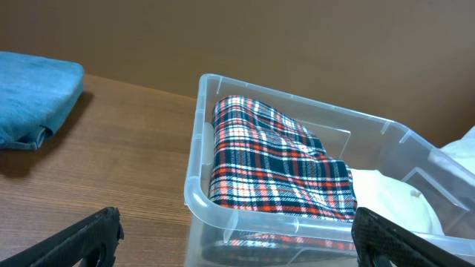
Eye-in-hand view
If you compare how far the white cloth at [387, 195] and the plaid cloth at [276, 176] are from the gripper's fingertips, which one is farther?
a) the white cloth
b) the plaid cloth

a

In the photo, compared with the blue cloth at [40, 80], is the white cloth at [387, 195] down or up?
a) down
b) up

a

In this wrist-camera shot, is the blue cloth at [40, 80] to the right or the left of the plaid cloth at [276, 176]?
a) right
b) left

b

